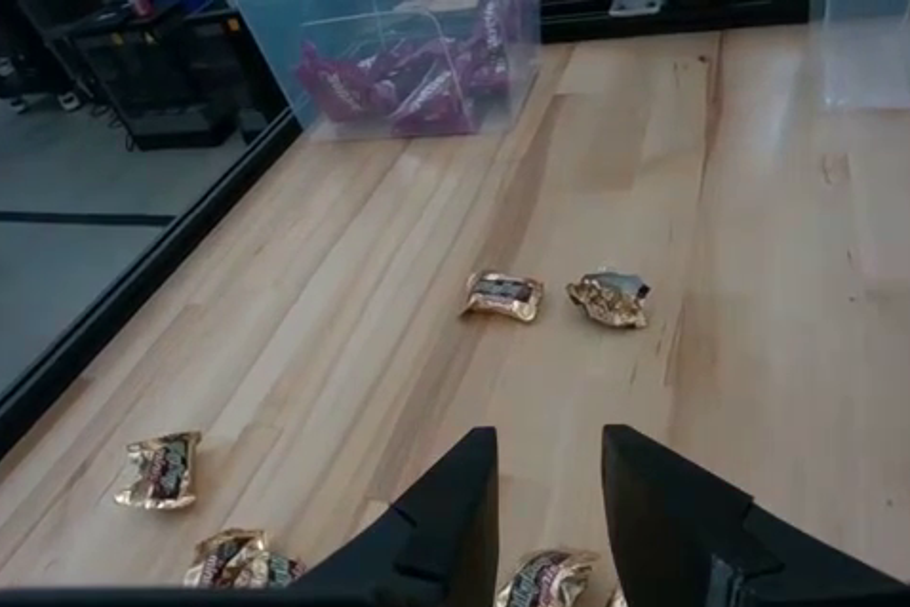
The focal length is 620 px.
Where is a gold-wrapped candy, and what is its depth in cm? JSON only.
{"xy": [162, 455], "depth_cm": 32.6}
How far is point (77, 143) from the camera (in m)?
3.044
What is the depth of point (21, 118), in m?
3.461
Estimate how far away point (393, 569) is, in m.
0.060
